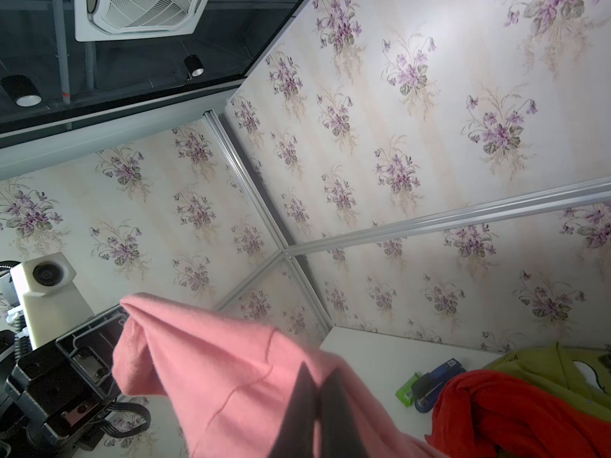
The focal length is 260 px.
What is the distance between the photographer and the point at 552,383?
1.468 ft

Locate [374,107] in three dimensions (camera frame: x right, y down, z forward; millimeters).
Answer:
(171, -283, 631)

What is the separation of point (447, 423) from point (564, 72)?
0.611 m

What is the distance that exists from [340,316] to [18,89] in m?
2.702

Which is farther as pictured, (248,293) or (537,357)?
(248,293)

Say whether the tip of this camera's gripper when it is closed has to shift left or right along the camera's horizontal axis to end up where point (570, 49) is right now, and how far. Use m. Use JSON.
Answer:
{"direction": "right", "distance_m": 0.410}

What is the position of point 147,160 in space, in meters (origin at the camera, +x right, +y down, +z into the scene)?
(-0.486, -0.199, 0.811)

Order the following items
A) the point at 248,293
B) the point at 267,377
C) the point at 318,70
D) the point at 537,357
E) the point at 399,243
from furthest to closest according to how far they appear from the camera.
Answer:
1. the point at 248,293
2. the point at 399,243
3. the point at 318,70
4. the point at 537,357
5. the point at 267,377

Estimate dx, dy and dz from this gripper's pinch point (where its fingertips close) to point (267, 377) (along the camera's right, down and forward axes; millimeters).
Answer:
(-18, 8, 12)

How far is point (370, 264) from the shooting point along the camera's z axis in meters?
0.881

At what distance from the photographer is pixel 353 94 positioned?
0.648 metres

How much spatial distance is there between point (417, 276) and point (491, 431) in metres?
0.381

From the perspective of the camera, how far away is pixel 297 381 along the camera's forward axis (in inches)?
3.22

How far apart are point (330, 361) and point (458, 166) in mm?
613

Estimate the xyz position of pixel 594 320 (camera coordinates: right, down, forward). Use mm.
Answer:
(612, 182, 522)

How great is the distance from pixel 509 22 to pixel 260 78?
0.631 m

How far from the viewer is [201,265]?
0.870 meters

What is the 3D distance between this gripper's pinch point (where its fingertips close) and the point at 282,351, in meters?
0.014

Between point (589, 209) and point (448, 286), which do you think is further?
point (448, 286)

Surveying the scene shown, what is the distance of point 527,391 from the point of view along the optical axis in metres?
0.432

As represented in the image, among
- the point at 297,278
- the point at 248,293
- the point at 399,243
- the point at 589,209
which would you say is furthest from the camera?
the point at 297,278

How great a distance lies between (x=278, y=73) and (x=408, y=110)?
0.402 metres

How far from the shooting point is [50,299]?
246 millimetres

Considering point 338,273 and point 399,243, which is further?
point 338,273

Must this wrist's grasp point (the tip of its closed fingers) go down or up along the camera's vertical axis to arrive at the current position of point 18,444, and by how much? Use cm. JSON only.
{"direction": "down", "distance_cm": 14.6}

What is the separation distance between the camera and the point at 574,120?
41.5 centimetres

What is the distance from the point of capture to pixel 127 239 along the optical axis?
75.5 centimetres
